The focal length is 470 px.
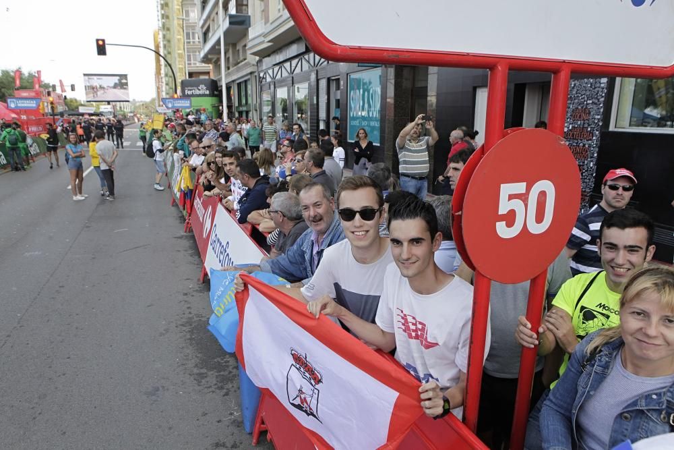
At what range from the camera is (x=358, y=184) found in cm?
285

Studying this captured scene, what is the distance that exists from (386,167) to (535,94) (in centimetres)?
555

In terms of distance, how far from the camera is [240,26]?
33062 mm

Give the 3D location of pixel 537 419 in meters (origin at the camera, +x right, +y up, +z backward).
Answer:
(0.92, -0.89, -2.13)

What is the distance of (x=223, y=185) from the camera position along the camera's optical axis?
8172mm

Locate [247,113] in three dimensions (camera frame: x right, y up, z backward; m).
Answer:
(-7.43, 9.19, -38.44)

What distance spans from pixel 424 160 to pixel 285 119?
56.7 feet

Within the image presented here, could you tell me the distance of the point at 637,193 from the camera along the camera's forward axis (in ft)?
23.1

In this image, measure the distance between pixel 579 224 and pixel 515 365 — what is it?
5.86 feet

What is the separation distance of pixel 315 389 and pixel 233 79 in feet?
138

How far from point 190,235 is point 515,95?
7235 millimetres

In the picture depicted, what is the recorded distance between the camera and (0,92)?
230ft

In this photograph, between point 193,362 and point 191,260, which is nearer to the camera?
point 193,362

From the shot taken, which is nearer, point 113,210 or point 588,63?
point 588,63

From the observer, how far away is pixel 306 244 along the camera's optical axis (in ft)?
12.1

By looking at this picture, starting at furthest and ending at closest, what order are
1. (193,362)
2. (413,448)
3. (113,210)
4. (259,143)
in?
(259,143) → (113,210) → (193,362) → (413,448)

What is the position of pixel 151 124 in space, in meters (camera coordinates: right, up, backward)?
(-11.28, 6.12, -28.36)

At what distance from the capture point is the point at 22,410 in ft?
12.5

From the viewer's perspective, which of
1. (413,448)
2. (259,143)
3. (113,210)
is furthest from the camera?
(259,143)

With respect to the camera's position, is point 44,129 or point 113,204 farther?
point 44,129

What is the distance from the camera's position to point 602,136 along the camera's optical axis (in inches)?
298

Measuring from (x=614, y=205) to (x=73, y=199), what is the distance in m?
13.8

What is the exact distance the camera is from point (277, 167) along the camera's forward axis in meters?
11.6
